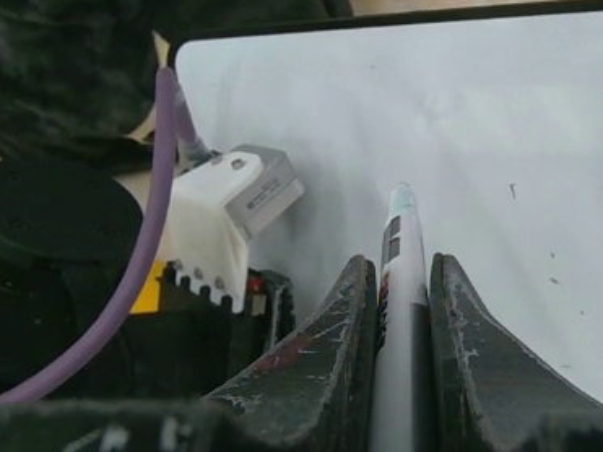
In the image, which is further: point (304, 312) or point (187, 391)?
point (304, 312)

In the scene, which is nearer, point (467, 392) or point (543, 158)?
point (467, 392)

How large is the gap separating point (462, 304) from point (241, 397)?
43 mm

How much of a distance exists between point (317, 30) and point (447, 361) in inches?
10.60

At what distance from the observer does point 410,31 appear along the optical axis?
1.025 ft

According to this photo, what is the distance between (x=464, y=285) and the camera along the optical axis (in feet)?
0.394

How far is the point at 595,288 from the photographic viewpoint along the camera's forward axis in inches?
12.16

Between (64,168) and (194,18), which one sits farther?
(194,18)

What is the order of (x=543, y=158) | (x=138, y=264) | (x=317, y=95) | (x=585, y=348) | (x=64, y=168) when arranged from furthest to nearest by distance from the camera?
1. (x=317, y=95)
2. (x=585, y=348)
3. (x=543, y=158)
4. (x=64, y=168)
5. (x=138, y=264)

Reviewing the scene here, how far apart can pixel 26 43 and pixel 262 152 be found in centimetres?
28.6

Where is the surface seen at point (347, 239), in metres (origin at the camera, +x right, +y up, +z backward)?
(0.025, -0.007, -0.371)

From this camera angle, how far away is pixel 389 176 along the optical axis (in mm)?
344

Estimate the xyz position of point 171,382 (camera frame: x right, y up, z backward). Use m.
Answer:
(-0.052, -0.064, -0.310)

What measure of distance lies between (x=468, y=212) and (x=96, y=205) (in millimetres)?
163

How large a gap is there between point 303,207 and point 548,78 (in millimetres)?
148

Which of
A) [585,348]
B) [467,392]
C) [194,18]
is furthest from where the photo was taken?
[194,18]

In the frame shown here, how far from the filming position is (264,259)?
40.5 centimetres

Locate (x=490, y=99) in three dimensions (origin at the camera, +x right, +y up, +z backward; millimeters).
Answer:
(84, 56, -304)

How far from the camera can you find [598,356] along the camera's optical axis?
0.321m

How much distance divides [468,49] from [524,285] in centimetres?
11.5

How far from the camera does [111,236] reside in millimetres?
259

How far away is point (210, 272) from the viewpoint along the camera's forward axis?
0.333 metres

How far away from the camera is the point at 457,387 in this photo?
0.082 metres
